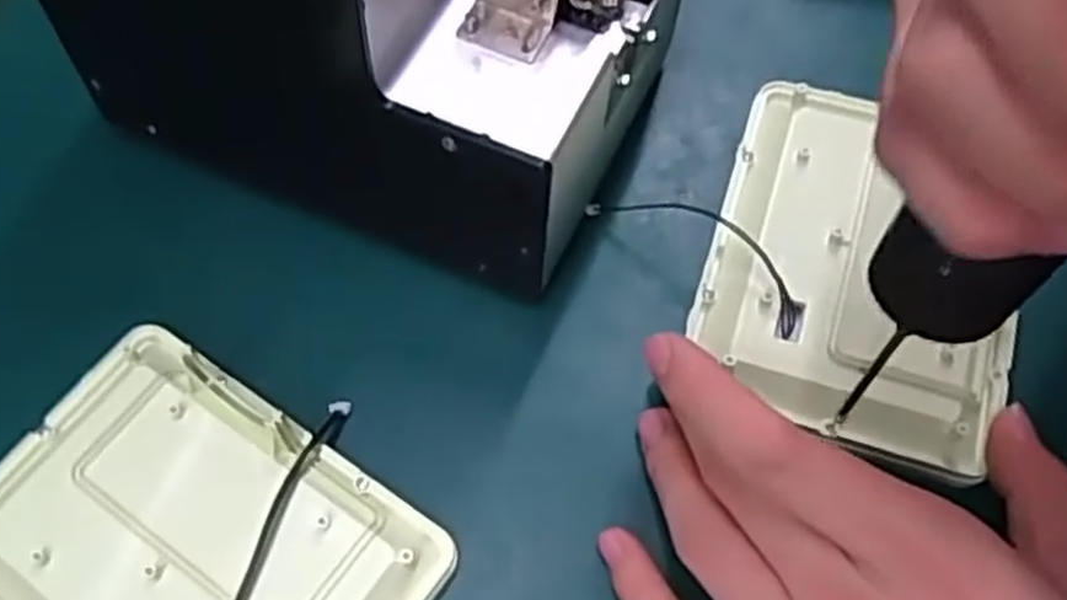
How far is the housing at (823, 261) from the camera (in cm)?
32.0
